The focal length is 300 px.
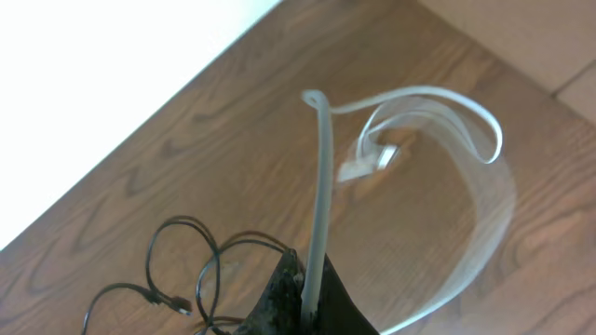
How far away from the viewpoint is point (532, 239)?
352 millimetres

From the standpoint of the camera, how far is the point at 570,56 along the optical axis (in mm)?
352

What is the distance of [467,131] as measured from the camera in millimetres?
400

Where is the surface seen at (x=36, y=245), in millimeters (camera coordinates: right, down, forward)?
(-461, 141, 534)

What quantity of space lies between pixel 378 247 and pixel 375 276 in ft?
0.119

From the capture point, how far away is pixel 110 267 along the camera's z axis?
48.5 cm

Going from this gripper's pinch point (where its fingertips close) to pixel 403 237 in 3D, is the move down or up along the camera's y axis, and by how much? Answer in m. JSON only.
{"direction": "down", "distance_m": 0.057}

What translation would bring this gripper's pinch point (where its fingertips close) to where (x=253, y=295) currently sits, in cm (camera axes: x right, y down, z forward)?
(-5.7, 14.4, 32.2)

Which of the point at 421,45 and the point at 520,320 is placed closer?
the point at 520,320

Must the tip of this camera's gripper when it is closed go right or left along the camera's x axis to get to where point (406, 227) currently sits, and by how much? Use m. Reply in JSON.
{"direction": "right", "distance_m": 0.144}

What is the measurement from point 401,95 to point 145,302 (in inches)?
19.33

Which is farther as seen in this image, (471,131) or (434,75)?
(434,75)

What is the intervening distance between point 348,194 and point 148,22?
0.373 m

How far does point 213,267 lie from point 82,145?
0.303 metres

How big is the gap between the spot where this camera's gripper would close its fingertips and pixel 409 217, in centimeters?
33.4

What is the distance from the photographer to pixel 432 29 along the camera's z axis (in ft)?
1.474

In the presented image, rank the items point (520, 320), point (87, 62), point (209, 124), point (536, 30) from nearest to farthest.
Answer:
point (520, 320) → point (536, 30) → point (87, 62) → point (209, 124)

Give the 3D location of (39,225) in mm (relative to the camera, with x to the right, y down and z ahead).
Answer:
(-465, 108, 544)

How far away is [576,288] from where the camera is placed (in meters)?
0.330

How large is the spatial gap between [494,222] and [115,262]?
1.823 feet

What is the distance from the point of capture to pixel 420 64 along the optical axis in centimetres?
44.0

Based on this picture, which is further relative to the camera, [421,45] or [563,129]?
[421,45]

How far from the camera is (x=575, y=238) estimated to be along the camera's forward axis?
0.342 meters

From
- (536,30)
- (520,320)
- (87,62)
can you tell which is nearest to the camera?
(520,320)

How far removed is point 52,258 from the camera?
517mm

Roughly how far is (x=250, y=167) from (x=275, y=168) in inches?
1.61

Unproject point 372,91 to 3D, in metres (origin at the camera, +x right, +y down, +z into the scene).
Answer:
(0.114, -0.111, 0.448)
